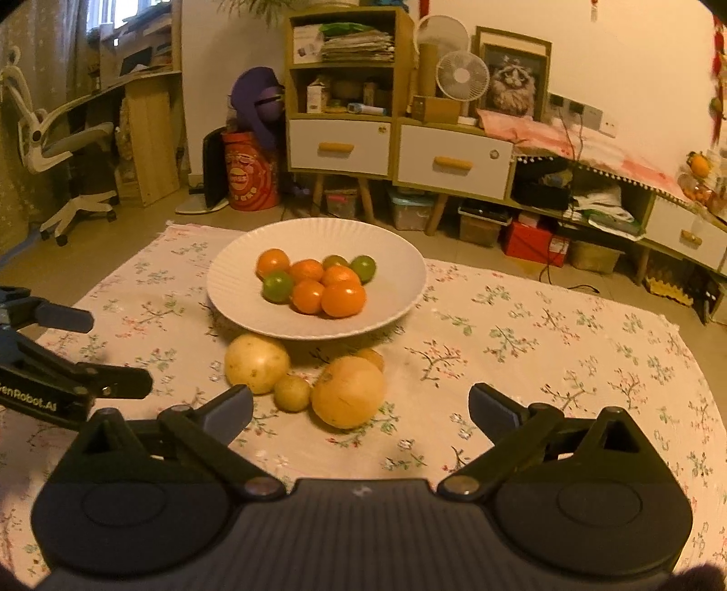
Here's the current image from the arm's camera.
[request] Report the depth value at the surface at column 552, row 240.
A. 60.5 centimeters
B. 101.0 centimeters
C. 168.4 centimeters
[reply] B
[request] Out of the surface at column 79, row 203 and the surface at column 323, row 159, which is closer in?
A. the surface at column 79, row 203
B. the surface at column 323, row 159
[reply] B
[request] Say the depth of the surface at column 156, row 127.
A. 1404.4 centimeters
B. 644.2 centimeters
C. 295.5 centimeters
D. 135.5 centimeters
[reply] D
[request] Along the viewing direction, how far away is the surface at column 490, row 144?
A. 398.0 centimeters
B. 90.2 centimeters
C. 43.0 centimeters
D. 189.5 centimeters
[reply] B
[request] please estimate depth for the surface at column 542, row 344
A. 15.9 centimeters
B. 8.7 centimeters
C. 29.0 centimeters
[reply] C
